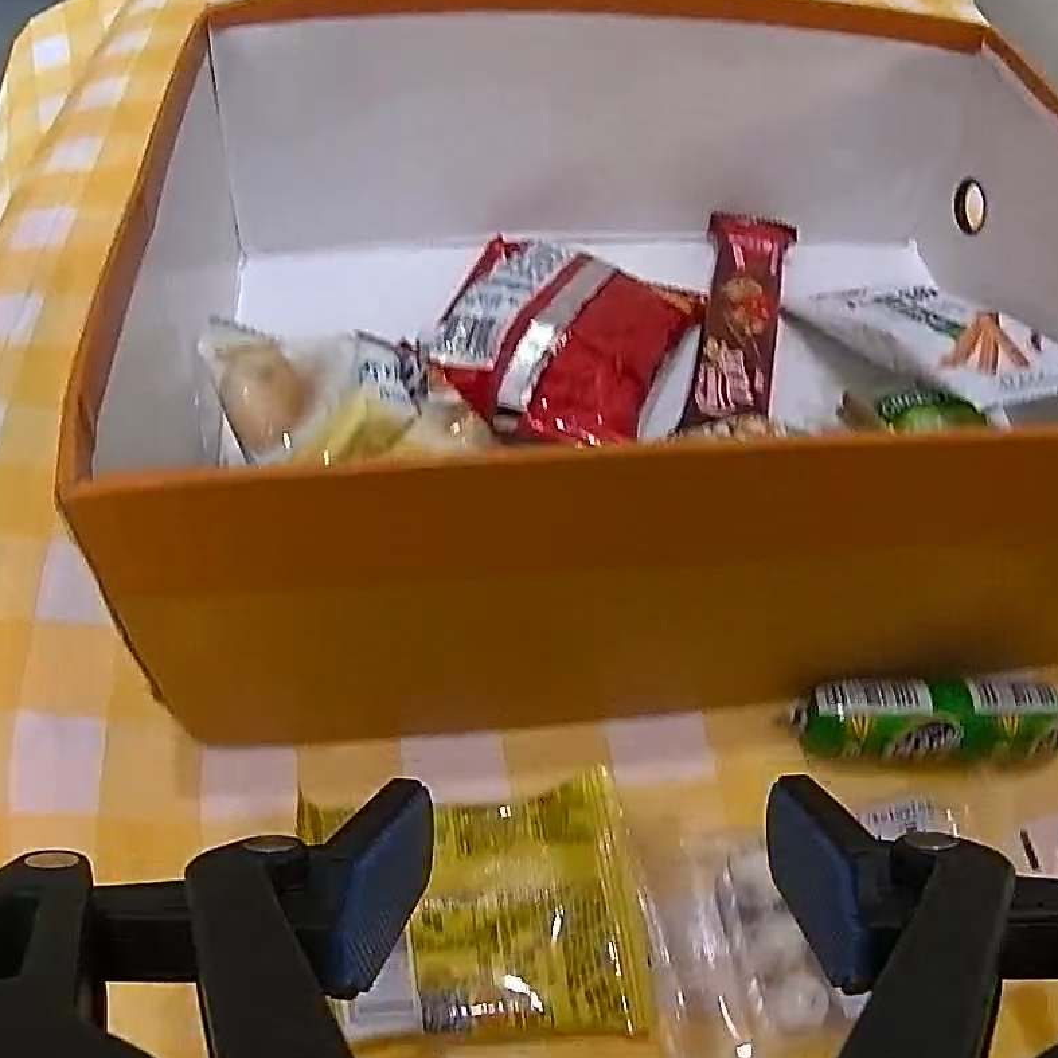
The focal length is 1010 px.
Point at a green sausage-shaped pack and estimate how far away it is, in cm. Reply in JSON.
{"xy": [939, 719], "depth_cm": 26.1}
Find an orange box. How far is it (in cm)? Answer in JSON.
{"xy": [676, 592], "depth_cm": 22.3}
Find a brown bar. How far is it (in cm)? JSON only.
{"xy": [740, 316], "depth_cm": 35.0}
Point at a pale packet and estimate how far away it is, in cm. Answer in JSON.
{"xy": [273, 390], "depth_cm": 25.8}
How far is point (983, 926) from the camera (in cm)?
8.2
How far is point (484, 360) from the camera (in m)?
0.303
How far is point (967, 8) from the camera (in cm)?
61.2
